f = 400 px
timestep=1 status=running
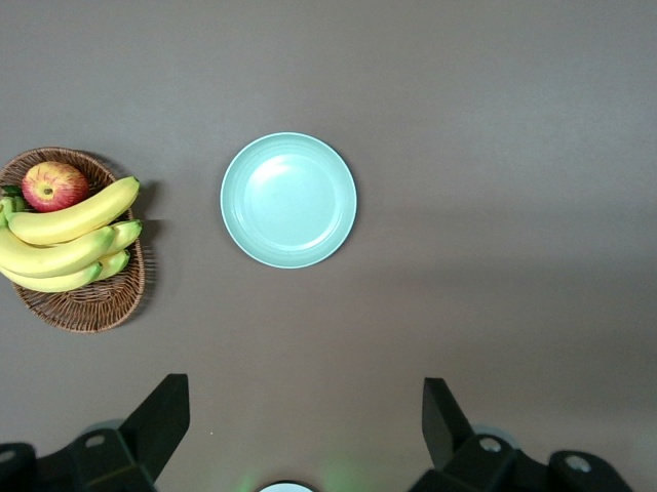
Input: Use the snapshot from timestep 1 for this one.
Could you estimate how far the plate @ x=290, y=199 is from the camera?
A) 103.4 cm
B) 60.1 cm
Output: B) 60.1 cm
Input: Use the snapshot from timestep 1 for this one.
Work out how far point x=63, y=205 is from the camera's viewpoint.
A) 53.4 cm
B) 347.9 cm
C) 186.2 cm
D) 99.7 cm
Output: A) 53.4 cm
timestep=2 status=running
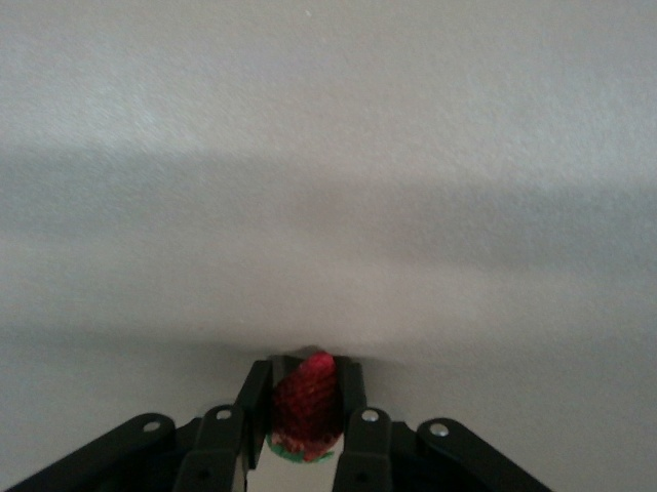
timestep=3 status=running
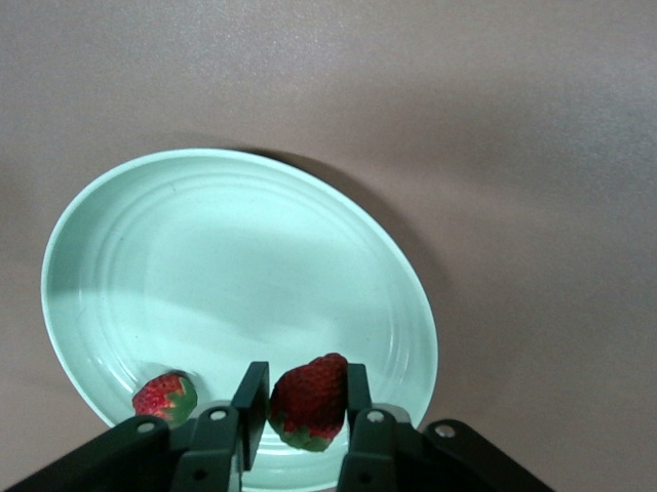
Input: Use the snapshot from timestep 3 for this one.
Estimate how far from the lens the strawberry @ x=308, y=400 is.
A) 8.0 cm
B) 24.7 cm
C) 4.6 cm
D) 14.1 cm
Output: D) 14.1 cm
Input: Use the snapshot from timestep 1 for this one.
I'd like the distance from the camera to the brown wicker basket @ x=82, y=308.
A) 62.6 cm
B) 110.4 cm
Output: A) 62.6 cm
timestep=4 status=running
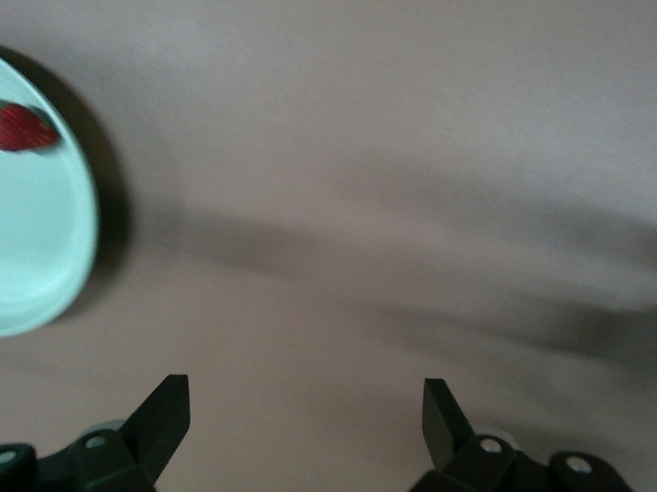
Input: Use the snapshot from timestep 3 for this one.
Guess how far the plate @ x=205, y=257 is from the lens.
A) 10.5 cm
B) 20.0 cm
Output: B) 20.0 cm
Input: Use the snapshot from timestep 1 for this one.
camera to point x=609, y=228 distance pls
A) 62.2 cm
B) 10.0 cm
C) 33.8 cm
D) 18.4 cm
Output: A) 62.2 cm
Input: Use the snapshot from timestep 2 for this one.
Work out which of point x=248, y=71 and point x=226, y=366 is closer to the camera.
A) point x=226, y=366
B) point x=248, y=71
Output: B) point x=248, y=71
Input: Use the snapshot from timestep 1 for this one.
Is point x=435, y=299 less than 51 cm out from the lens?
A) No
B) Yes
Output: A) No
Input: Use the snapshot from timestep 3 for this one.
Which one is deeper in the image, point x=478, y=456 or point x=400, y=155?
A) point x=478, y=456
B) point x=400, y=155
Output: B) point x=400, y=155
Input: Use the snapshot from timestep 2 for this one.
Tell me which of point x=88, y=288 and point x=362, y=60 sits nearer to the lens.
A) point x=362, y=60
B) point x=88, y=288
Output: A) point x=362, y=60
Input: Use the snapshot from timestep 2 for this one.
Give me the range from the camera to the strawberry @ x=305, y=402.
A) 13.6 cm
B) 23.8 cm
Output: A) 13.6 cm
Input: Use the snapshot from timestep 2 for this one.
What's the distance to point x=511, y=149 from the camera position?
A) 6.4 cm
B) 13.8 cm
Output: B) 13.8 cm
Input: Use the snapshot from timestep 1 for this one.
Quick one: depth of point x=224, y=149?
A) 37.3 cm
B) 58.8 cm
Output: B) 58.8 cm
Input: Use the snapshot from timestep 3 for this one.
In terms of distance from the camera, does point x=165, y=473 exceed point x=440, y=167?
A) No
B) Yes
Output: A) No
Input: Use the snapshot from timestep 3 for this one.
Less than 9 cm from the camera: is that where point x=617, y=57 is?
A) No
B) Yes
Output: A) No
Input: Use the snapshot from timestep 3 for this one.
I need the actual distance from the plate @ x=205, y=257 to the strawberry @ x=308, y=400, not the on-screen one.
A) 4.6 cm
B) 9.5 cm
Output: B) 9.5 cm
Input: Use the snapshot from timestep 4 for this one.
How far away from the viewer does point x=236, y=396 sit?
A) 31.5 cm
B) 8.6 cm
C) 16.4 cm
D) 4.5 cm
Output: A) 31.5 cm
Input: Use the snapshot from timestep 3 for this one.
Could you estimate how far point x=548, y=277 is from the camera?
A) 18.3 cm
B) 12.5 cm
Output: A) 18.3 cm
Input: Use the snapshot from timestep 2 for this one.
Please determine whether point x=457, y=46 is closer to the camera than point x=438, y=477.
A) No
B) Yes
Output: A) No
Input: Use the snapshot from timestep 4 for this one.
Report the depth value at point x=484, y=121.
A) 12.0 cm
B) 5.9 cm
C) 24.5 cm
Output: C) 24.5 cm
